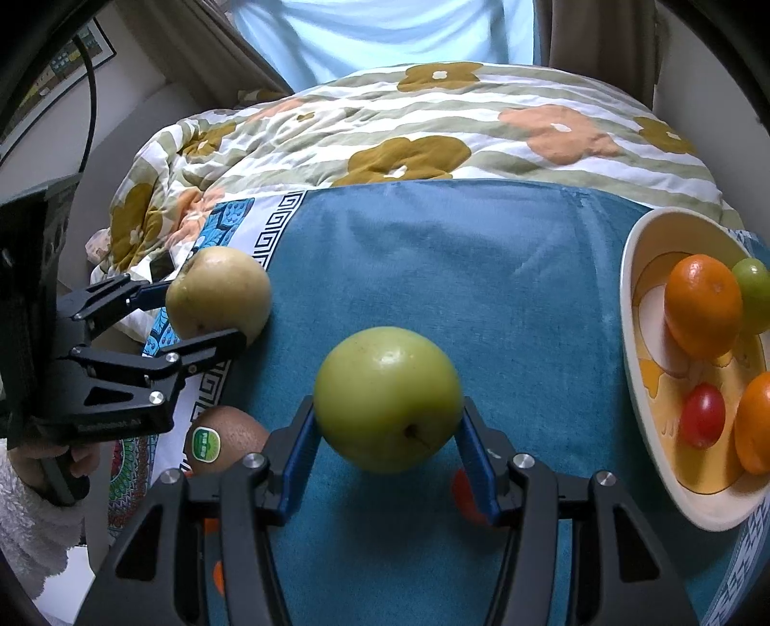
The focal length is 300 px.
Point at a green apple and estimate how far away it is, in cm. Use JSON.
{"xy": [386, 394], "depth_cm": 8.6}
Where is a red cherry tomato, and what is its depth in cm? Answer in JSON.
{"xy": [461, 485], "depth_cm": 10.9}
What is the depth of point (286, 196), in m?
0.252
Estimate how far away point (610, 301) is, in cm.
13.5
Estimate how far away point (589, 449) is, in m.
0.110
